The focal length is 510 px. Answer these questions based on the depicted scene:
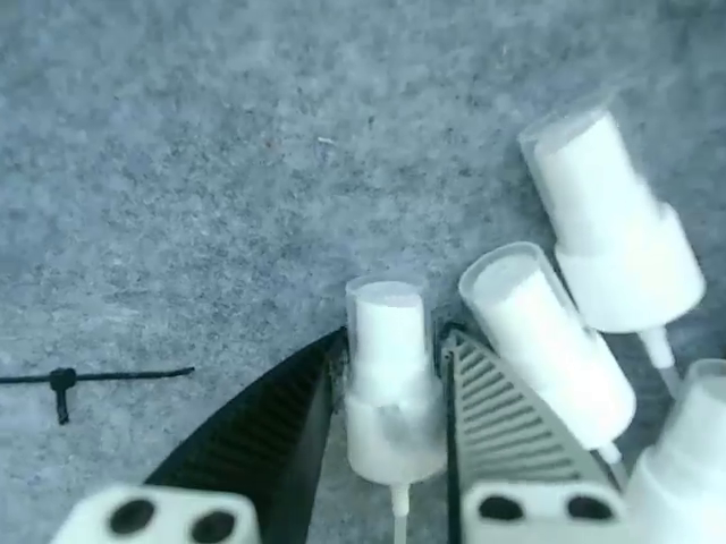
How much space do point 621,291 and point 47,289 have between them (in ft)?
0.410

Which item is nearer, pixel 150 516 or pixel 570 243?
pixel 150 516

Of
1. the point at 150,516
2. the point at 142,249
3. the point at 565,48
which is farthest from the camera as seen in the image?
the point at 142,249

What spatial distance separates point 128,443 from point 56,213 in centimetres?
6.3

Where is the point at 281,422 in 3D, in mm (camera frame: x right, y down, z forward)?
(-16, 29, 99)

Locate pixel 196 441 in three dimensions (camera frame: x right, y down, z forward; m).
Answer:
(-0.030, 0.031, 0.094)

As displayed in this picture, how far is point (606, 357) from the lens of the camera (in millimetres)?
101

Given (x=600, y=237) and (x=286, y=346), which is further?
(x=286, y=346)

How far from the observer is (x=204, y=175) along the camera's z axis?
10.9 centimetres

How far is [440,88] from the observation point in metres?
0.100

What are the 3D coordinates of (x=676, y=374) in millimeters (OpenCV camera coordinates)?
(66, 22, 108)

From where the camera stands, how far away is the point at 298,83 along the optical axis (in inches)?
4.00

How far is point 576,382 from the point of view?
0.330 ft

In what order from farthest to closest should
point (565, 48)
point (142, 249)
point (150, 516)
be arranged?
point (142, 249) → point (565, 48) → point (150, 516)

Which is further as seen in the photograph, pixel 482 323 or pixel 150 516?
pixel 482 323

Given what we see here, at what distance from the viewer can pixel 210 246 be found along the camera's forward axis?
0.377 feet

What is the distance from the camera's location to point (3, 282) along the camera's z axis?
0.122m

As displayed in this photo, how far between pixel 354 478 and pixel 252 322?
0.167 feet

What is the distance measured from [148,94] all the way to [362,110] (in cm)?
4.4

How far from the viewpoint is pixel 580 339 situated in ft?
0.324

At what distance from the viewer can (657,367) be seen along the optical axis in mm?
108

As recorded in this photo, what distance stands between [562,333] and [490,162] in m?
0.037

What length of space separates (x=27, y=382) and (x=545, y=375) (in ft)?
0.410
